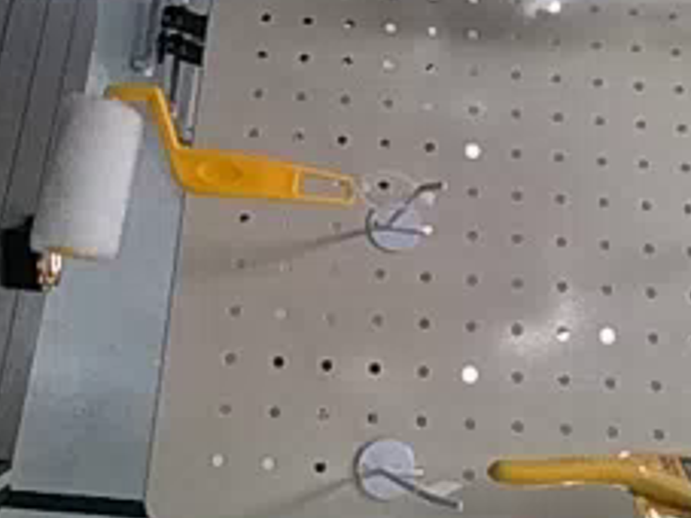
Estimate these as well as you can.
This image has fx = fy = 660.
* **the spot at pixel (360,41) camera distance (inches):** 18
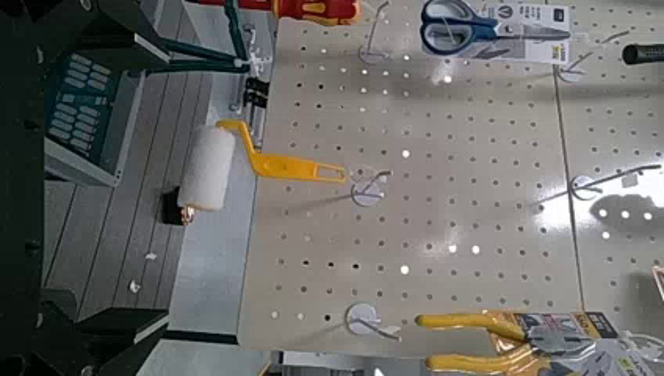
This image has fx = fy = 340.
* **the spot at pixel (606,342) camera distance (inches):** 12
